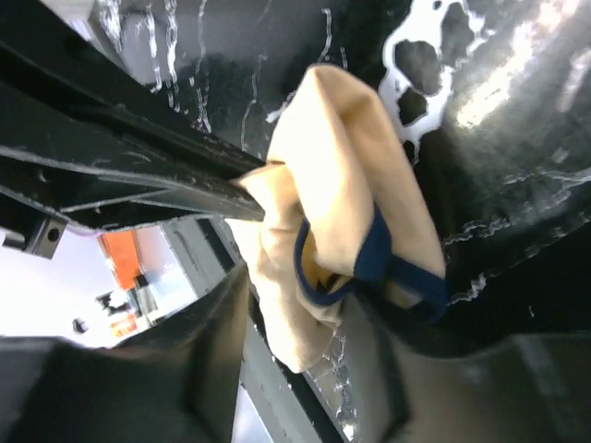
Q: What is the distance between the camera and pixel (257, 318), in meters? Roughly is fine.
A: 0.27 m
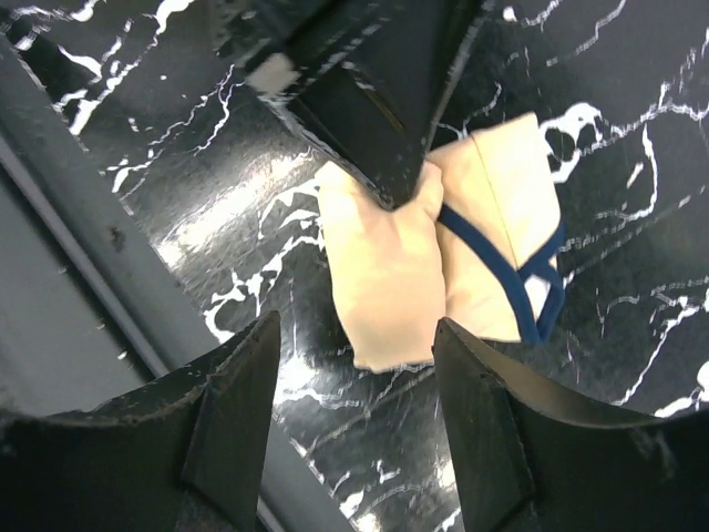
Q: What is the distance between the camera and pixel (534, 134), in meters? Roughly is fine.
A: 0.18 m
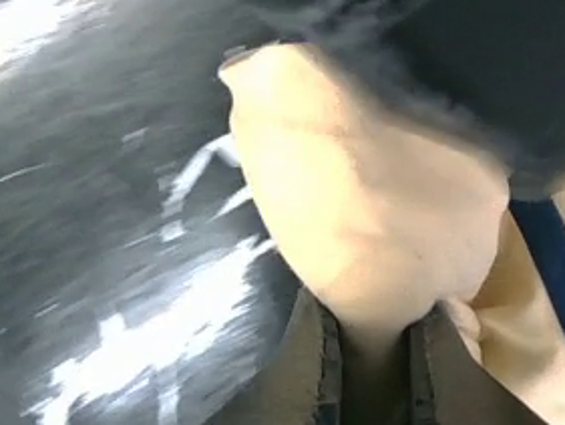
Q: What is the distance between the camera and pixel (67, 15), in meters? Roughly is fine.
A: 0.16 m
